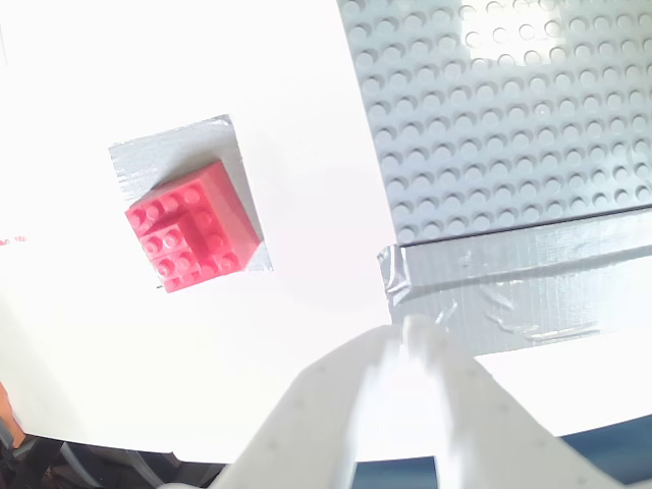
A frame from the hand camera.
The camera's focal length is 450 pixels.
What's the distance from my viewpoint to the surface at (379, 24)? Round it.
approximately 6 inches
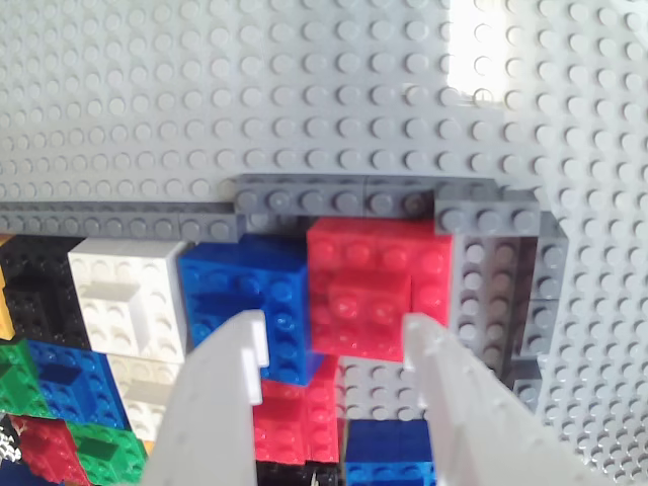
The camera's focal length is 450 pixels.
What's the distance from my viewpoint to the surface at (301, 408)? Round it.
approximately 5 inches
